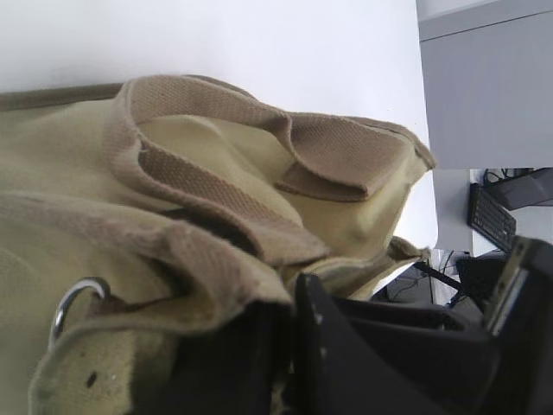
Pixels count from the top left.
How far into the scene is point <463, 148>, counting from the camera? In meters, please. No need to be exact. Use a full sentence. From where the picture was taken, point <463, 148> is about 0.86 m away.
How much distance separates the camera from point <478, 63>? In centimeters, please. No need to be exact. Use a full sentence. The camera sees point <478, 63> at a depth of 80 cm.
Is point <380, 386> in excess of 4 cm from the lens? Yes
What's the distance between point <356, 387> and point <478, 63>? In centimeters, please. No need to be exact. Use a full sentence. The real-world distance between point <356, 387> and point <478, 63> is approximately 86 cm.
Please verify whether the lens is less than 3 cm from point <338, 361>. No
